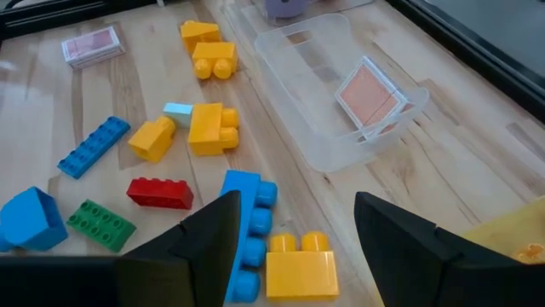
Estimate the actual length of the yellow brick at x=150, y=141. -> about 6.3 cm
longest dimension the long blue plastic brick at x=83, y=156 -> about 9.6 cm
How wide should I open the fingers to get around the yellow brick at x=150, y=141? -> about 4.2 cm
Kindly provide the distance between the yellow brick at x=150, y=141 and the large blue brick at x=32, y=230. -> about 14.6 cm
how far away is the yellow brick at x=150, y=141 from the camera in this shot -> about 34.0 cm
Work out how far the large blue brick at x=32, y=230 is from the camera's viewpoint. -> about 28.0 cm
